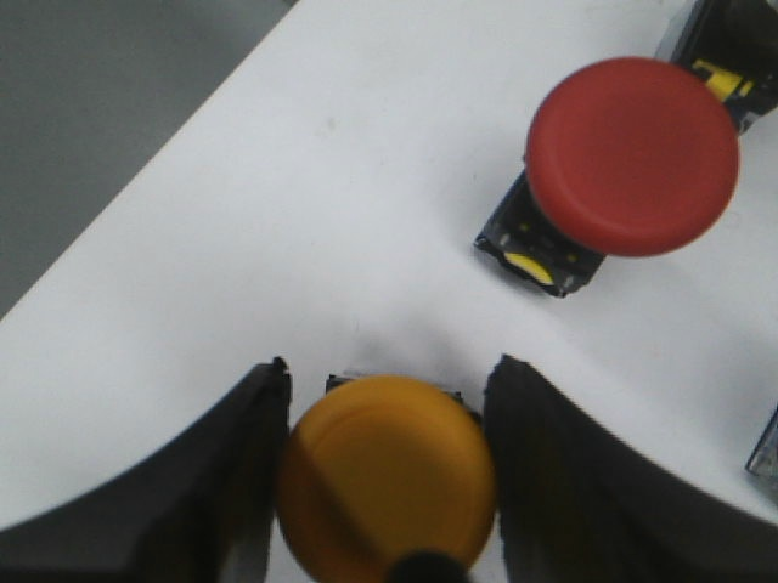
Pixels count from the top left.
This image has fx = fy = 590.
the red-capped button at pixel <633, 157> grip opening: 38 mm
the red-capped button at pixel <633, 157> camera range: 109 mm
